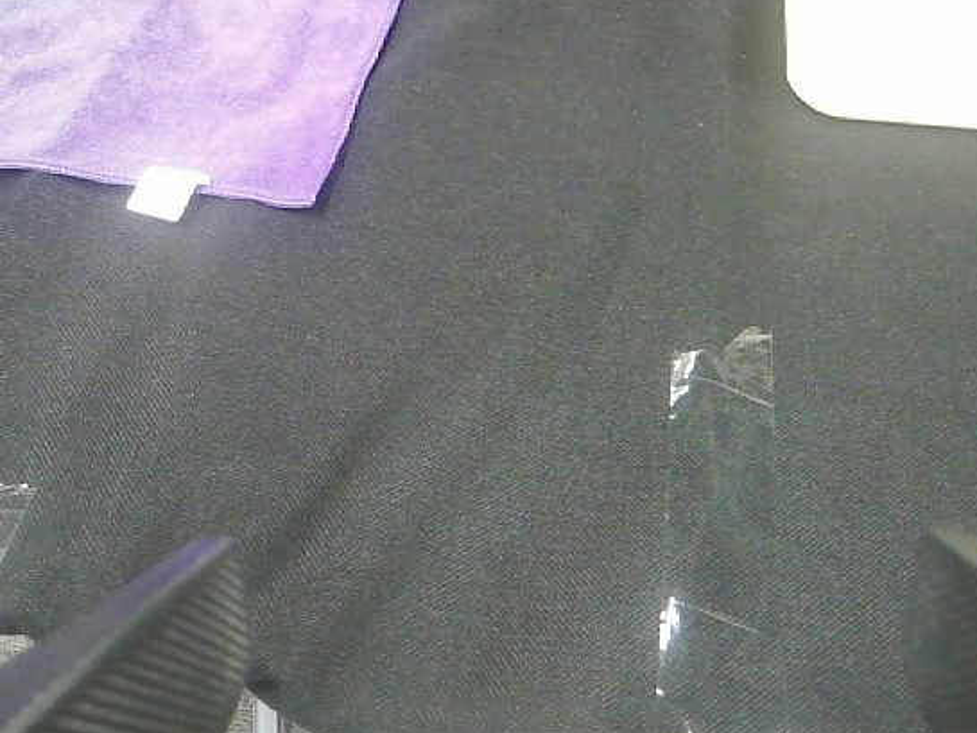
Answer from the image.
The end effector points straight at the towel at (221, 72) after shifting 17.9 cm left and 4.6 cm up.
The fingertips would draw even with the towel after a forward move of 40.8 cm.
